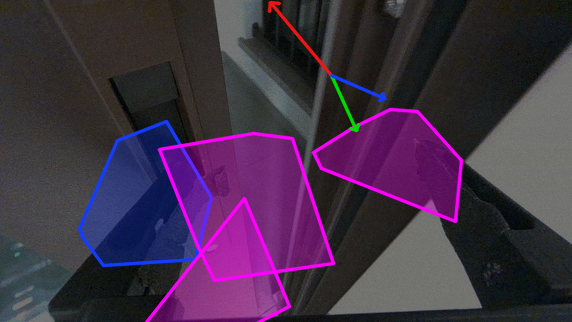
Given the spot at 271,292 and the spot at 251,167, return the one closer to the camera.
The spot at 271,292
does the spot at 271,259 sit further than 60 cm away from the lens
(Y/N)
Y
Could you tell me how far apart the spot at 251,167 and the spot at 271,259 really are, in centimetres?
41.8 cm
